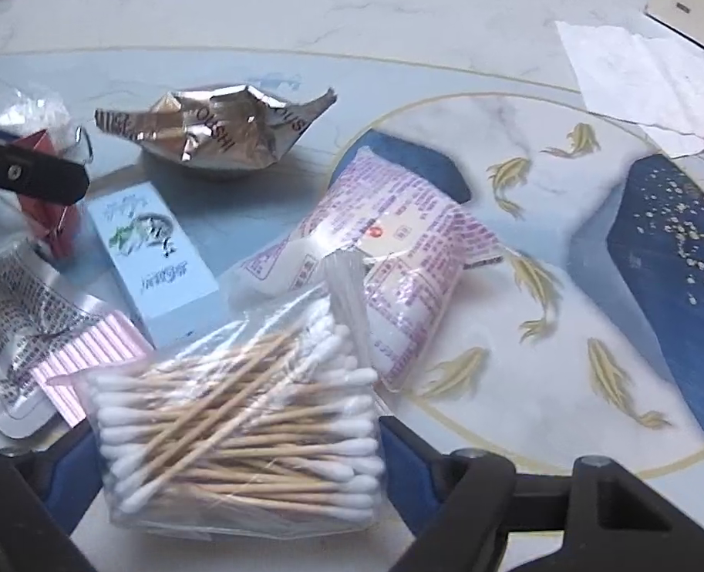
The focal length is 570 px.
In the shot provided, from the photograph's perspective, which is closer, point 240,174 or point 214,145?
point 214,145

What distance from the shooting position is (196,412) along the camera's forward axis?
12.3 cm

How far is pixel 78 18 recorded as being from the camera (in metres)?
0.413

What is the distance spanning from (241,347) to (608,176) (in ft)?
0.852

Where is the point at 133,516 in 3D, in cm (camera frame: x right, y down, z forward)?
(-4.7, 5.2, 11.4)

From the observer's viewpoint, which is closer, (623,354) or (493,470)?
(493,470)

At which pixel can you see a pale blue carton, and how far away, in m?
[157, 258], 0.204 m

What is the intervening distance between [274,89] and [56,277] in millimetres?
186

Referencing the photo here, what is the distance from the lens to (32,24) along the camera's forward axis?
41.2 cm

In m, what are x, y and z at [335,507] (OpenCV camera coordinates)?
(-0.002, 0.050, 0.124)

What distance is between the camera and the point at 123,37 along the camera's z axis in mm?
385

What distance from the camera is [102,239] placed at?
210 mm

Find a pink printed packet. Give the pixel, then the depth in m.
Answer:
[396,243], 0.203 m

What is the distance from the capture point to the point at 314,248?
0.204 metres

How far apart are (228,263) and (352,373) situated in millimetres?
131

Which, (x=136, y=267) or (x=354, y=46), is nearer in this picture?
(x=136, y=267)

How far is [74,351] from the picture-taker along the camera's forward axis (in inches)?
7.77

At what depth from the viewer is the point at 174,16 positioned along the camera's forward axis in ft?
1.338

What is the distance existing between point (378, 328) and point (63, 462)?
0.115 meters
